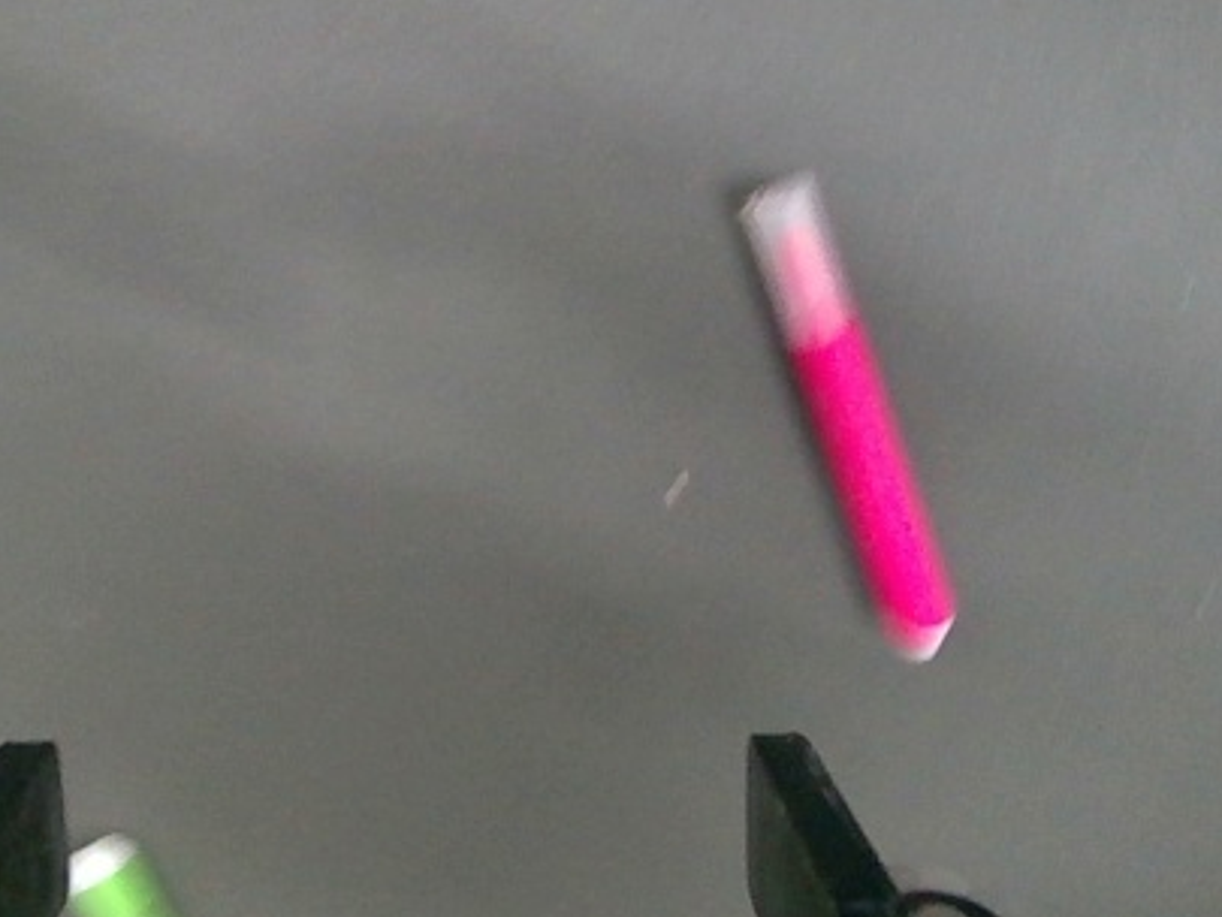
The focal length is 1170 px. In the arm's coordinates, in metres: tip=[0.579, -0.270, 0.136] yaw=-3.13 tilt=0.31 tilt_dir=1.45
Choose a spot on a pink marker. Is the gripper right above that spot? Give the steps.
Pink marker: pixel (831, 357)
Going straight down, the gripper lands at: (463, 402)
Gap right in the picture ≈ 0.089 m
Gap up in the picture ≈ 0.015 m
Picture right, in the arm's axes = (cos(yaw), sin(yaw)) = (cos(-3.13), sin(-3.13)) = (-1.000, -0.012)
Picture up, in the arm's axes = (-sin(yaw), cos(yaw)) = (0.012, -1.000)
Move = gap right * picture right + gap up * picture up = 0.089 * (-1.000, -0.012) + 0.015 * (0.012, -1.000) = (-0.089, -0.016) m
New position = tip + move = (0.579, -0.270) + (-0.089, -0.016) = (0.490, -0.286) m
Distance to move = sqrt((-0.089)^2 + (-0.016)^2) = 0.090 m
Lined up (within 0.02 m)? 0.090 >= 0.02, so no
